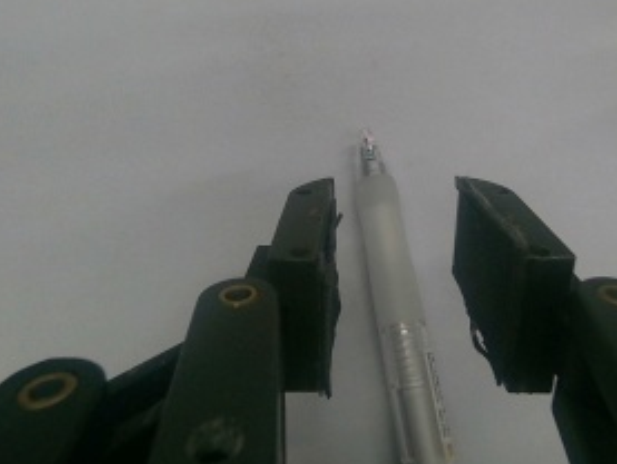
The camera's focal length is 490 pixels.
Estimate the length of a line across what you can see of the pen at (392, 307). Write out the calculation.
Real size: about 1.2 cm
Edges: (374, 311), (420, 302)
Apparent size = sqrt((420 - 374)^2 + (311 - 302)^2) = 47 px
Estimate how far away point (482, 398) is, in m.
0.12
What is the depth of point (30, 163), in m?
0.13
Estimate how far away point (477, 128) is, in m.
0.15
